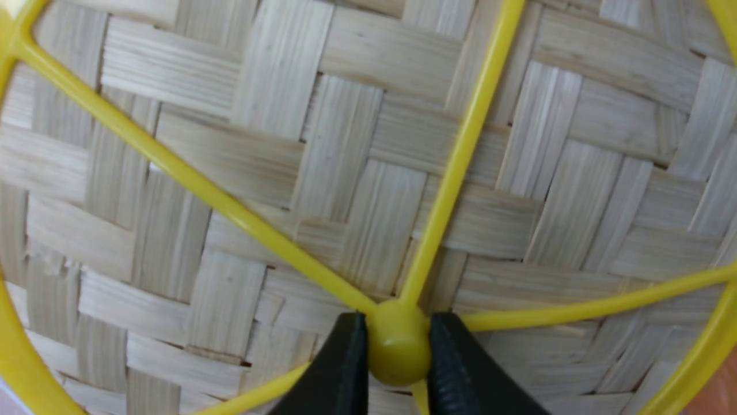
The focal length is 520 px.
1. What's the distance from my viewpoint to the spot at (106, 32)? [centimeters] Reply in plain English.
In this image, the depth of the spot at (106, 32) is roughly 10.2 centimeters.
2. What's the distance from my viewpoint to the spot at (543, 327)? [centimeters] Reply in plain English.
In this image, the depth of the spot at (543, 327) is roughly 12.2 centimeters.
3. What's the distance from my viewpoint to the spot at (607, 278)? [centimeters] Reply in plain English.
In this image, the depth of the spot at (607, 278) is roughly 12.0 centimeters.
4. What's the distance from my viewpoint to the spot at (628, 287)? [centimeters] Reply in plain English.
In this image, the depth of the spot at (628, 287) is roughly 12.2 centimeters.
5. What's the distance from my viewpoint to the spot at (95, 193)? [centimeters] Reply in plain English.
In this image, the depth of the spot at (95, 193) is roughly 11.1 centimeters.
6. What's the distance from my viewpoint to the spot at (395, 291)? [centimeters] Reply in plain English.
In this image, the depth of the spot at (395, 291) is roughly 11.4 centimeters.
